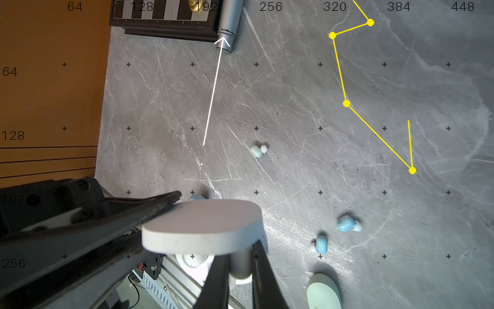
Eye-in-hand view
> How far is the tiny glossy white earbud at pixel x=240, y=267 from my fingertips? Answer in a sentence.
Measured at the fingertips, my distance to the tiny glossy white earbud at pixel x=240, y=267 is 1.4cm.
